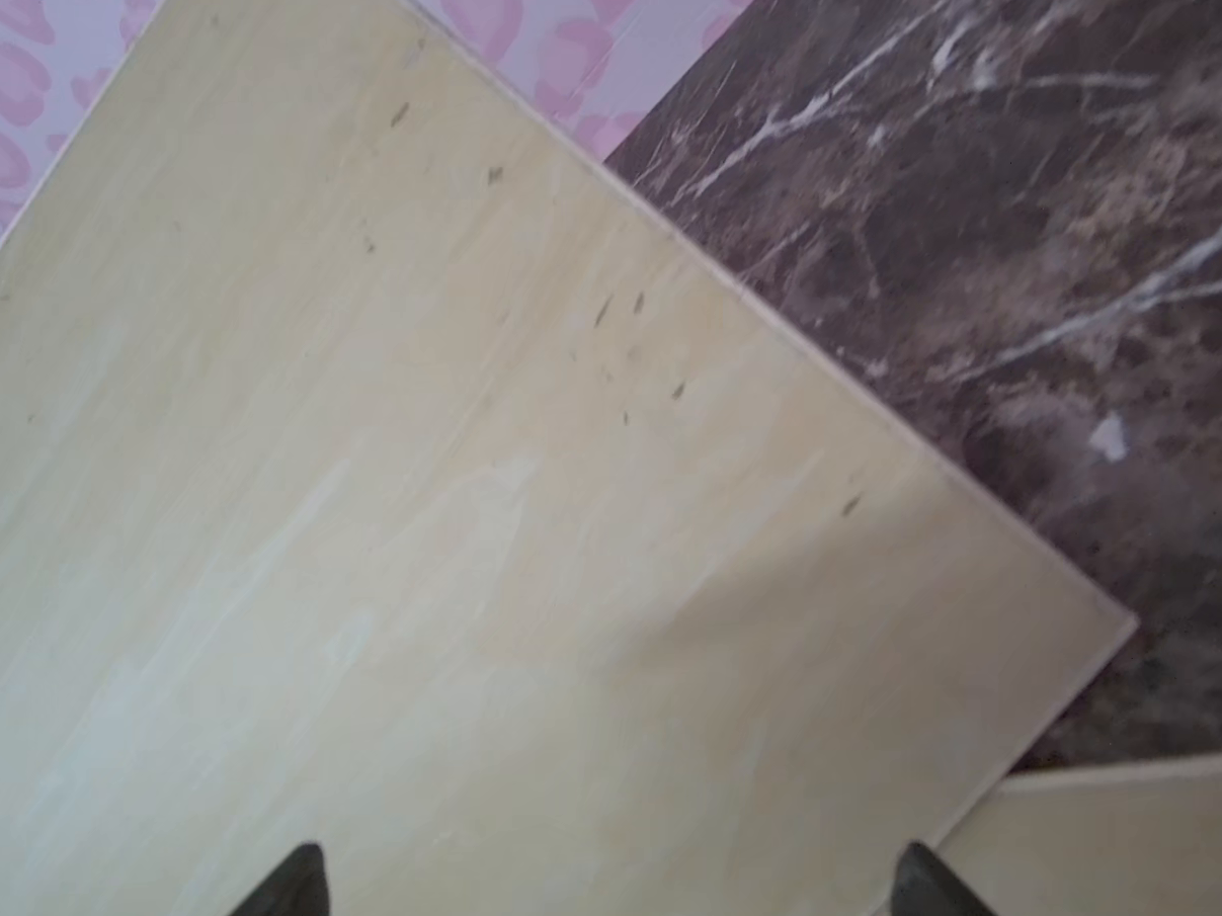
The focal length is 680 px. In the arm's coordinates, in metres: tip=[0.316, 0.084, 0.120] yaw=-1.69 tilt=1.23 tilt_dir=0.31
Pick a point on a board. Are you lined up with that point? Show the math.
Board: at (373, 496)
Going straight down, the gripper lands at: (1008, 845)
Offset right in the image: about -0.089 m
Offset up in the image: about 0.075 m
Image right, in the arm's axes = (cos(yaw), sin(yaw)) = (cos(-1.69), sin(-1.69)) = (-0.119, -0.993)
Image up, in the arm's axes = (-sin(yaw), cos(yaw)) = (0.993, -0.119)
Move = offset right * image right + offset up * image up = -0.089 * (-0.119, -0.993) + 0.075 * (0.993, -0.119) = (0.085, 0.079) m
Target = tip + move = (0.316, 0.084) + (0.085, 0.079) = (0.401, 0.163) m
Length of the move = sqrt(0.085^2 + 0.079^2) = 0.116 m
Lined up (within 0.02 m)? 0.116 >= 0.02, so no
